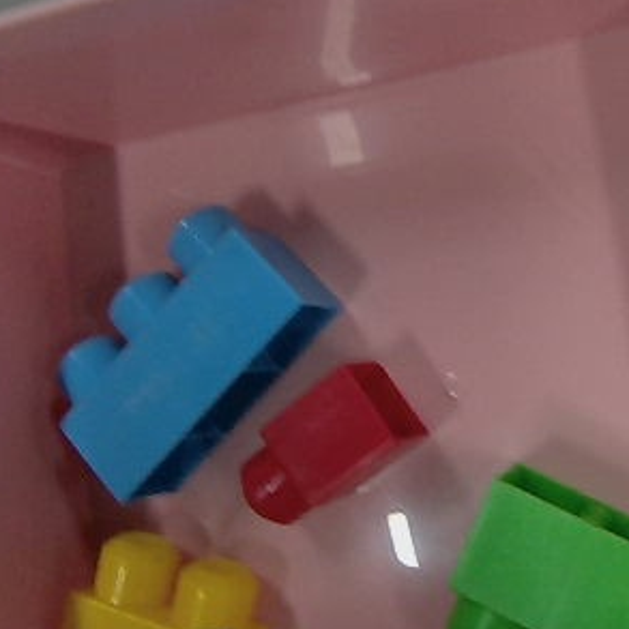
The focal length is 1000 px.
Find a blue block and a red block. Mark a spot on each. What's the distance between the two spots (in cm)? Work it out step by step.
Blue block: at (215, 333), depth ~ 32.3 cm
Red block: at (340, 432), depth ~ 32.2 cm
Gap across the image ~ 5.1 cm
Depth gap = 32.3 - 32.2 = 0.1 cm
Straight-line distance = sqrt(gap across the image**2 + depth gap**2) = sqrt(5.1**2 + 0.1**2) = 5.1 cm
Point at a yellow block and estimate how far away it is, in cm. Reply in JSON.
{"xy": [125, 625], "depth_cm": 33.3}
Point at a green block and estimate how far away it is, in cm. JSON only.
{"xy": [559, 569], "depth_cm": 29.7}
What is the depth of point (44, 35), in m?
0.28
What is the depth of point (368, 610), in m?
0.34
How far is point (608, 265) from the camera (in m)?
0.32
